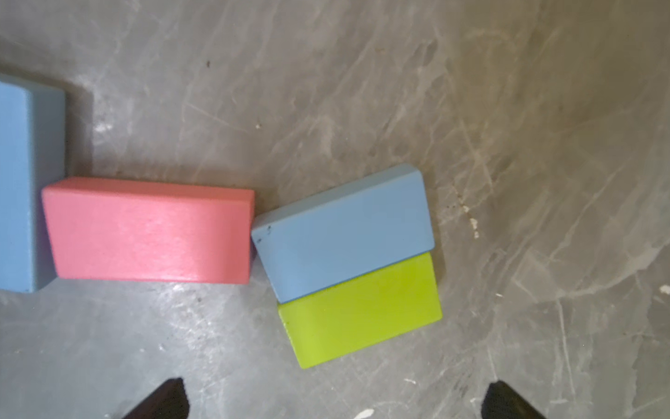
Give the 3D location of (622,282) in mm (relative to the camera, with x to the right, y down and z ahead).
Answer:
(141, 34, 153)

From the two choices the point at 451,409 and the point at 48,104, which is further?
the point at 451,409

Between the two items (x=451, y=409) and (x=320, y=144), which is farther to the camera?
(x=451, y=409)

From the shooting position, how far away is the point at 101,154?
0.104m

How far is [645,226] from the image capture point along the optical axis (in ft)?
0.475

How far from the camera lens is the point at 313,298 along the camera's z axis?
4.51 inches

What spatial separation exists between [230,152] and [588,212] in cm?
15.2

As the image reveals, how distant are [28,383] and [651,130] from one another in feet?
0.904

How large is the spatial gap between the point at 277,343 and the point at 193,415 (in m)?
0.054

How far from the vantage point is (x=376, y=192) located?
10.5 centimetres

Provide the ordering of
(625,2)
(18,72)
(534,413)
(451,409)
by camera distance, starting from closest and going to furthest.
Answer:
(534,413)
(18,72)
(625,2)
(451,409)

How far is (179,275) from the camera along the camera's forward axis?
0.342 ft

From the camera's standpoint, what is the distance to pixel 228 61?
0.101 meters

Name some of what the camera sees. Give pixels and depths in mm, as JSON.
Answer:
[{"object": "loose pink block", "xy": [147, 232], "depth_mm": 98}, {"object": "light blue block", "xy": [344, 232], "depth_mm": 108}, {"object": "green block", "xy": [364, 319], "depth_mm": 120}]

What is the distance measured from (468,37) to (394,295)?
9.0 cm

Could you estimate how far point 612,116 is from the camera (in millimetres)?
127

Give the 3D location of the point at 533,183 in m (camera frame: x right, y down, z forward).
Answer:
(0.082, -0.010, 0.130)

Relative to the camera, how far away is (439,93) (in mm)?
114
